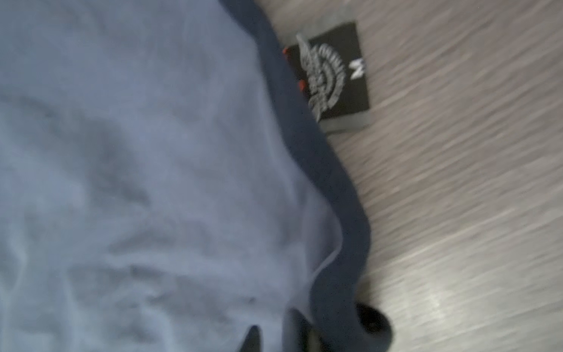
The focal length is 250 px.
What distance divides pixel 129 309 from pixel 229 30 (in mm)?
137

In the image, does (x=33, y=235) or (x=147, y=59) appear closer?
(x=147, y=59)

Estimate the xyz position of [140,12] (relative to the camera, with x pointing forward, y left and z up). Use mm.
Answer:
(113, 59, 64)

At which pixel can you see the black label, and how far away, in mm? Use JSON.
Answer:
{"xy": [335, 73], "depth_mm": 106}

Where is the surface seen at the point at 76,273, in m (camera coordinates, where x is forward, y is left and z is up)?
(0.138, 0.111, -0.050)

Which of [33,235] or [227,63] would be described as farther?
[33,235]

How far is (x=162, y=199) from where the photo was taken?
121 millimetres

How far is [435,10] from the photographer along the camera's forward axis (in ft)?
0.310

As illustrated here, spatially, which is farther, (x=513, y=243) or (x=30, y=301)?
(x=30, y=301)

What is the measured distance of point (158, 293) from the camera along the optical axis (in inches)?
5.01

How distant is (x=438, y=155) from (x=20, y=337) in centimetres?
25.6

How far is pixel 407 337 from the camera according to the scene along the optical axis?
0.358ft

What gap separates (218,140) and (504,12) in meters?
0.114

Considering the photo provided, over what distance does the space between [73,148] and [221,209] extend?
0.261 ft

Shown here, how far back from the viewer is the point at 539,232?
9.2 centimetres

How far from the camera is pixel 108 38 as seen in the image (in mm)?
117

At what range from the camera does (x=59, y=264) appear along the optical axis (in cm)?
14.0

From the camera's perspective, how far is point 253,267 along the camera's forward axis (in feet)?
0.384
